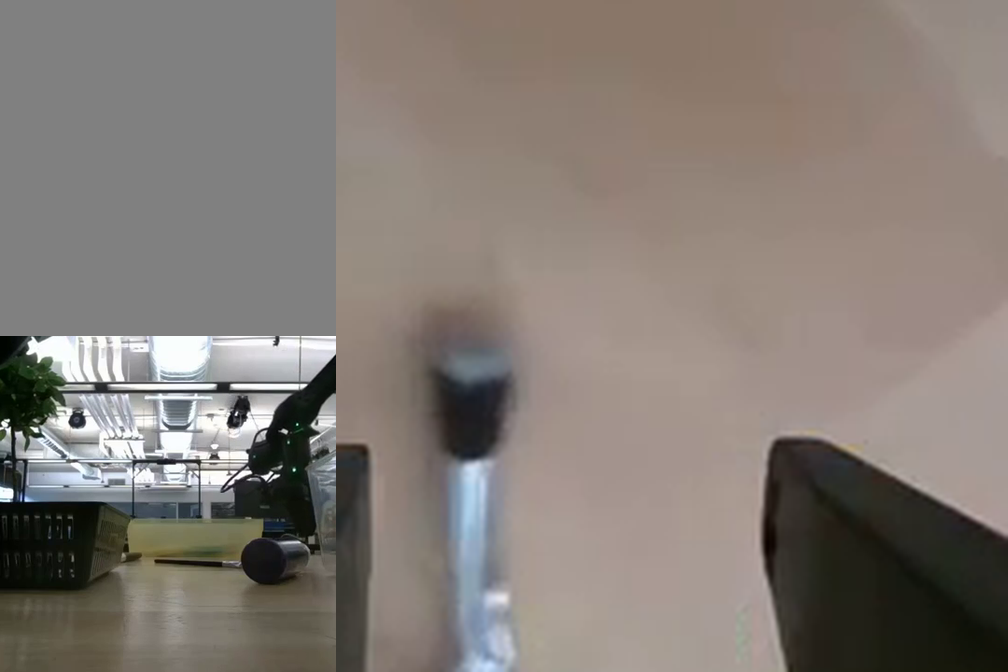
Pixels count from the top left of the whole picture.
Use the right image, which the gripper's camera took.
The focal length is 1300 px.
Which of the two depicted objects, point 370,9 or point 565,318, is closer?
point 370,9

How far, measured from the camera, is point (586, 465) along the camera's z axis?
159 mm

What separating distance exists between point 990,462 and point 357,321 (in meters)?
0.08

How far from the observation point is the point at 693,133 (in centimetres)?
14.4

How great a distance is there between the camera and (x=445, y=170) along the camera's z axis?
0.14 m

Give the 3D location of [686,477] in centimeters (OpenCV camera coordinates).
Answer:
(0.1, 1.7, 16.3)

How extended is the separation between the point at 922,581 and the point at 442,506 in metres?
0.08

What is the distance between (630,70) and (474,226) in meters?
0.02

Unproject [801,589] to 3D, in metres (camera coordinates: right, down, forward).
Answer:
(0.010, 0.021, 0.112)

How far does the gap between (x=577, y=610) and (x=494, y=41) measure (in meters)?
0.07

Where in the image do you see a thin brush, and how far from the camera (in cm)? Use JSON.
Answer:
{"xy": [474, 630], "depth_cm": 16.6}

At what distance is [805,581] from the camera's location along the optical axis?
111 mm

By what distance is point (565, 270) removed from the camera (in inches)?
5.81

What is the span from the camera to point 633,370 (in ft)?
0.51

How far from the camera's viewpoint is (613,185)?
0.14m

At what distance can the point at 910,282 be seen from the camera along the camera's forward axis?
0.16 meters
